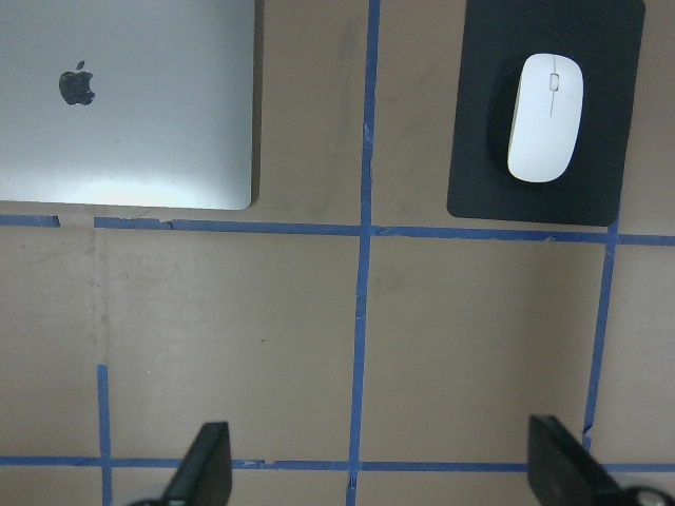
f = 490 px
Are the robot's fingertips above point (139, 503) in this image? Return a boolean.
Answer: true
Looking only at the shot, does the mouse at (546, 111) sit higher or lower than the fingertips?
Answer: higher
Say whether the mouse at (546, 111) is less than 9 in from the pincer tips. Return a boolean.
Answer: false
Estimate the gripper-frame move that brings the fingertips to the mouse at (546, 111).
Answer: right: 6.6 in, up: 6.2 in, forward: 11.0 in
